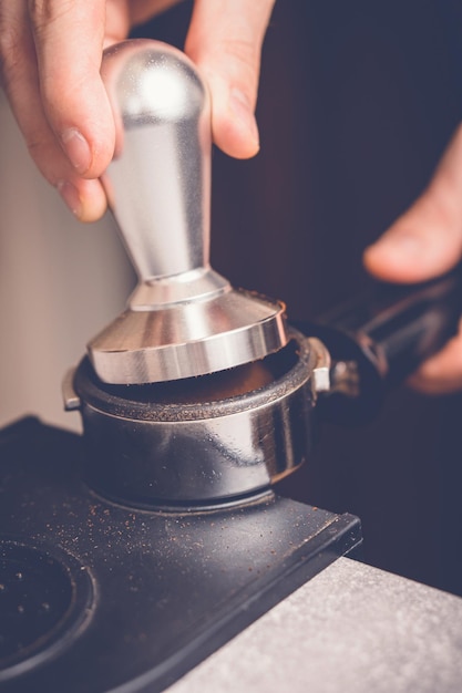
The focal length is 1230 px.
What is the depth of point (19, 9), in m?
0.363
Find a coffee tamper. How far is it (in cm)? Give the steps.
Location: (172, 230)
Edges: (145, 41), (188, 376)
Size in the image = √((188 − 145)² + (376 − 41)²) = 338 px
Physical size ≈ 9.3 cm
Distance from the camera = focal length × physical size / size in the image = 1230 × 9.3 / 338 = 33.8 cm
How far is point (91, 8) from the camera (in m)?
0.336
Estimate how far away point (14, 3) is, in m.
0.363
